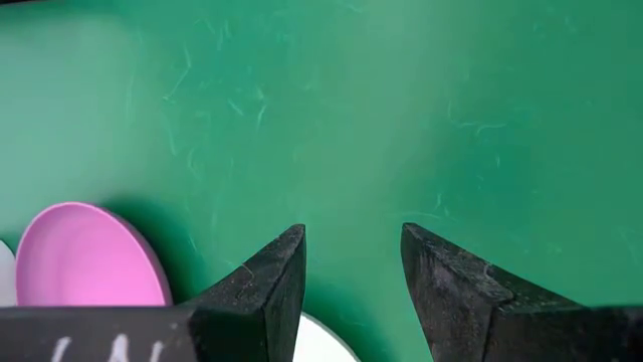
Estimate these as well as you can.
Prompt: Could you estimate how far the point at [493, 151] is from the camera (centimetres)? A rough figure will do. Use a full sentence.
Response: The distance from the camera to the point at [493, 151] is 20 cm.

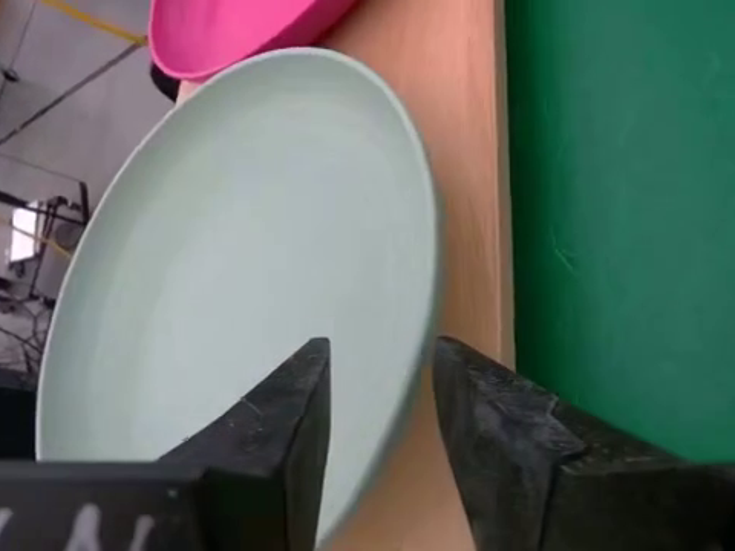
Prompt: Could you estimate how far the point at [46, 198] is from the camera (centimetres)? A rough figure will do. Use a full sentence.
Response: The distance from the camera to the point at [46, 198] is 266 cm.

